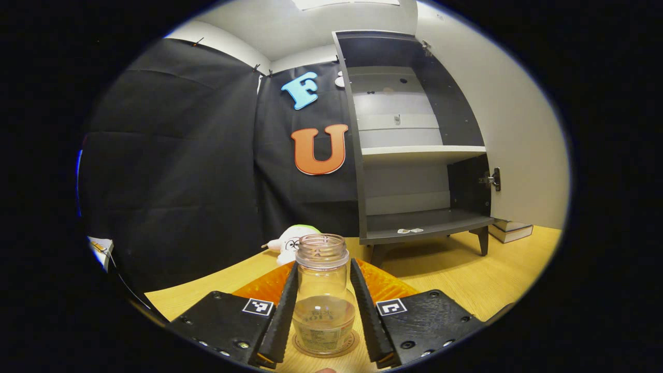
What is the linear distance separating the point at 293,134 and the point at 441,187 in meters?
0.768

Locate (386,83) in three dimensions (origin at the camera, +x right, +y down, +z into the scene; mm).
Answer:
(257, -532, 575)

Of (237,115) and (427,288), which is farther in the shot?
(237,115)

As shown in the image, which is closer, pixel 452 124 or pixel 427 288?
pixel 427 288

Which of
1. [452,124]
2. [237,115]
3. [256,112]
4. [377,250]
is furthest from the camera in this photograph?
[256,112]

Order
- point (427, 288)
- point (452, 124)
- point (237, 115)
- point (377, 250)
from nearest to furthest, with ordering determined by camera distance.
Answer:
1. point (427, 288)
2. point (377, 250)
3. point (452, 124)
4. point (237, 115)

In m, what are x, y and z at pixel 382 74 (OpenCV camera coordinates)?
(0.248, -0.603, 0.583)

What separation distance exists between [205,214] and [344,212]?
664 millimetres

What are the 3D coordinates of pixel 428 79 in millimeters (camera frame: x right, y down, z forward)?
(412, -512, 456)

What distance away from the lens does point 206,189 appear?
62.2 centimetres

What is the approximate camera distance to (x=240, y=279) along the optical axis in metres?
0.341

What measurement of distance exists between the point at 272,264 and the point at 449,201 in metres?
0.670

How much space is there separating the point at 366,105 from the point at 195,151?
807 mm

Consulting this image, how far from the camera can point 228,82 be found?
670 millimetres

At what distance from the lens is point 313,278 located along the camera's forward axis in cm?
10.6

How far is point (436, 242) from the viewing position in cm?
46.7

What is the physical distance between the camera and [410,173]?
20.73 inches

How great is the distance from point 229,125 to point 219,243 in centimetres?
69.7

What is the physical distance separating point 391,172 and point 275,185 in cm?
58.5

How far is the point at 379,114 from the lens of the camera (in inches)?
22.48

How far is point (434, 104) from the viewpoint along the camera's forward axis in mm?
496

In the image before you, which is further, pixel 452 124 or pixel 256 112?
pixel 256 112

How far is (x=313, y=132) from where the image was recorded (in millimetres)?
824
